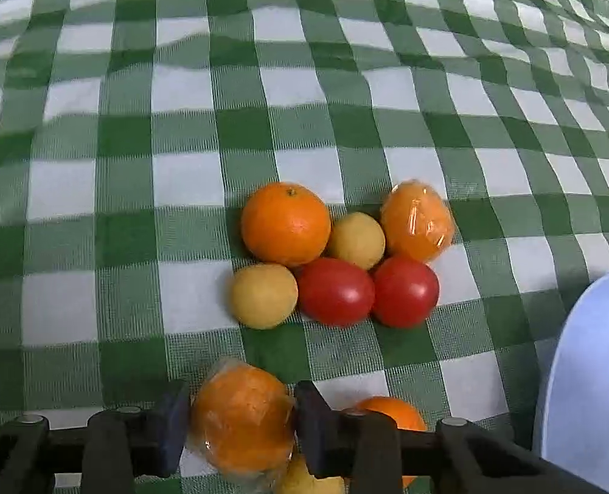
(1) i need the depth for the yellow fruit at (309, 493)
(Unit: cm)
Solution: 15.0 cm
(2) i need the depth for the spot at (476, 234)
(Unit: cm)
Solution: 24.0 cm
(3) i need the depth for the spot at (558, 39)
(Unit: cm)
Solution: 34.8 cm
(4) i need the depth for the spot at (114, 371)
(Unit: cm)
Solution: 16.8 cm
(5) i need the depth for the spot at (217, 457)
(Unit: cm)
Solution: 13.0 cm
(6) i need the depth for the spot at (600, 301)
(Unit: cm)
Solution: 22.4 cm
